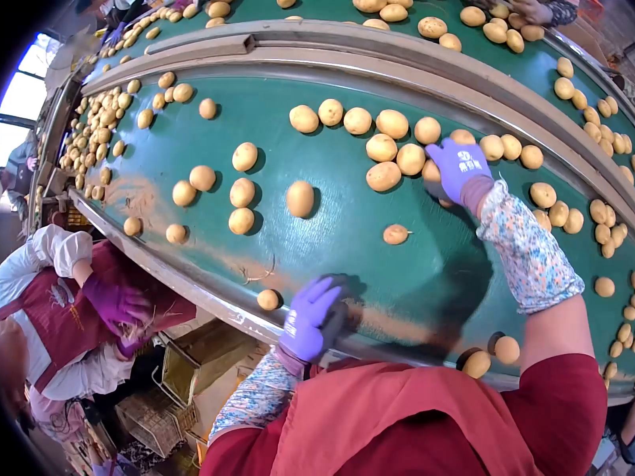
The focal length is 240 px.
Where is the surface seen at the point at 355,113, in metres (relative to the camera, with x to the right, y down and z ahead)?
(0.062, -0.223, 0.393)

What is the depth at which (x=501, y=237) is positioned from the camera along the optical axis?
0.775 feet

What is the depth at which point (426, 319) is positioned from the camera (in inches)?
15.76

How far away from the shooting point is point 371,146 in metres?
0.398

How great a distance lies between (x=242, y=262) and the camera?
491 millimetres

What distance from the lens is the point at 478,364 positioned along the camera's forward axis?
34.0 cm

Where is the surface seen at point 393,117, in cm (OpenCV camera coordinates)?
(12.9, -21.7, 38.3)

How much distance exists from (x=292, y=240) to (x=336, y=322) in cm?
18.7

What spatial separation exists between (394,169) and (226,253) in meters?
0.373

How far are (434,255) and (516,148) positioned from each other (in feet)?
0.896

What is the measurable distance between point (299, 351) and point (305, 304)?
0.233ft

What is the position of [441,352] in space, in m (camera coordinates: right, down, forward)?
(0.236, 0.223, 0.391)

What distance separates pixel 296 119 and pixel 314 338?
377 mm

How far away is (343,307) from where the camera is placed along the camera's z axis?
36.1cm

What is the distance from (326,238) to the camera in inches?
17.80

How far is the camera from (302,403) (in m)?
0.234

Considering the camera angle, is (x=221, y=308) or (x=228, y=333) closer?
(x=221, y=308)

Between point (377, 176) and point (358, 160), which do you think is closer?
point (377, 176)

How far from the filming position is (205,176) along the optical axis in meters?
0.457

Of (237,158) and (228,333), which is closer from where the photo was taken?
(237,158)

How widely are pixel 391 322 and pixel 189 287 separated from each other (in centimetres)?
41.2
